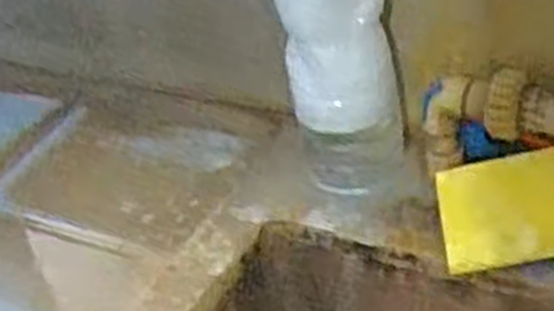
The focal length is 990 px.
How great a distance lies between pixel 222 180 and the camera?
795mm

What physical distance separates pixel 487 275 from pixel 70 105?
1.359ft

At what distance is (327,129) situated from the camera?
73.3 cm

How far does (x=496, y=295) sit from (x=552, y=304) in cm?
4.1

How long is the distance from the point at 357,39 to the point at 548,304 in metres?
0.22

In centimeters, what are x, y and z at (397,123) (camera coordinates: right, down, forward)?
(9.3, -2.5, 76.3)

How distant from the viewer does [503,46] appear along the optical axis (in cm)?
68.1

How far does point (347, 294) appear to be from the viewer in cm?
74.1

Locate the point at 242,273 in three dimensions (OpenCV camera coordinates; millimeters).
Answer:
(-25, 86, 733)

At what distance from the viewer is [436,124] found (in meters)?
0.69

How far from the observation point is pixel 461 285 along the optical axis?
2.244 ft

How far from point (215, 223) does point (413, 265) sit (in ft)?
0.51

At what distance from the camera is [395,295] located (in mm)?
716

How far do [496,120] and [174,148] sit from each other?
0.28 meters

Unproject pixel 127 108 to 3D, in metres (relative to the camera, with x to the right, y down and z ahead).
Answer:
(-0.126, -0.040, 0.856)

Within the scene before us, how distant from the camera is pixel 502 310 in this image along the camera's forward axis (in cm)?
68.2

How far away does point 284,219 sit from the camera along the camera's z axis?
75.0 cm

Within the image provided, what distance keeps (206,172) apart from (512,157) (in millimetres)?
254
